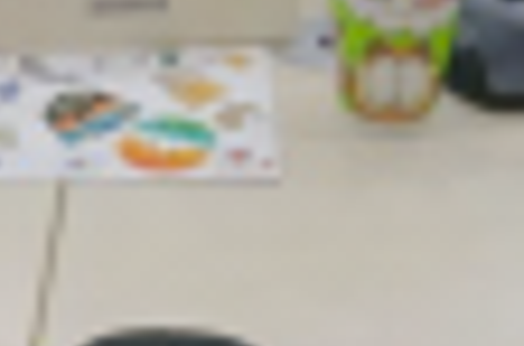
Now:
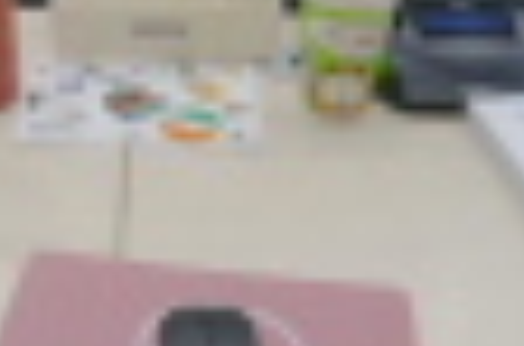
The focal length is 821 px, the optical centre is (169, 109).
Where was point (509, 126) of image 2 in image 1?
out of view
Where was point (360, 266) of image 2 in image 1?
out of view
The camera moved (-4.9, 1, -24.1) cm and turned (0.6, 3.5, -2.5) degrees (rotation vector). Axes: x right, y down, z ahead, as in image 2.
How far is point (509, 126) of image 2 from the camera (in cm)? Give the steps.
In image 1: out of view, so can't triangulate
Depth by eye ≈ 67.0 cm
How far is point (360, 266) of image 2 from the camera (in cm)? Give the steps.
In image 1: out of view, so can't triangulate
Depth by eye ≈ 55.6 cm
